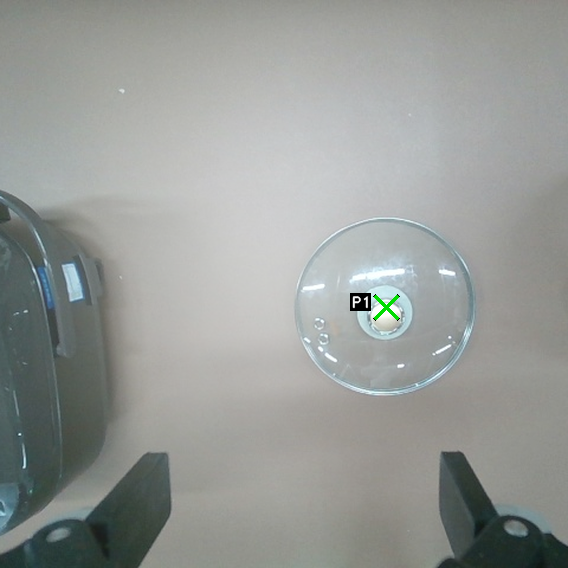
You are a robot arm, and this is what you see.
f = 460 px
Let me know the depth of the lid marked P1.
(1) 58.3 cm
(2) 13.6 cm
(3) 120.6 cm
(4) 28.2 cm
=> (1) 58.3 cm
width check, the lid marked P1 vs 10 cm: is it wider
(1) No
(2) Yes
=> (2) Yes
